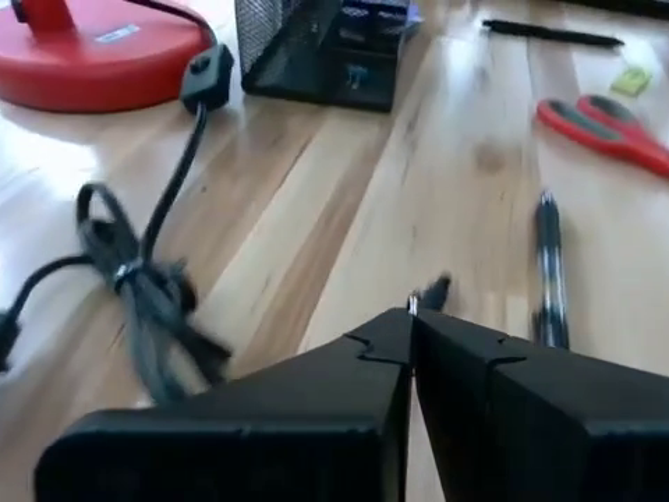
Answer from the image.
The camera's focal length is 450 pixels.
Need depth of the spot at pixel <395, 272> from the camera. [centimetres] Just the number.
20.7
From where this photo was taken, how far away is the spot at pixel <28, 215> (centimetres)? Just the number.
22.4
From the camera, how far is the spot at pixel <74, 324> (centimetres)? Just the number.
18.1
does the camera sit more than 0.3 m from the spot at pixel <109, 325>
No
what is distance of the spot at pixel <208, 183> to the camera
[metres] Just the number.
0.248
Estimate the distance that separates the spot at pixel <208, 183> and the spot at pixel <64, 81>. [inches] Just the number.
4.6
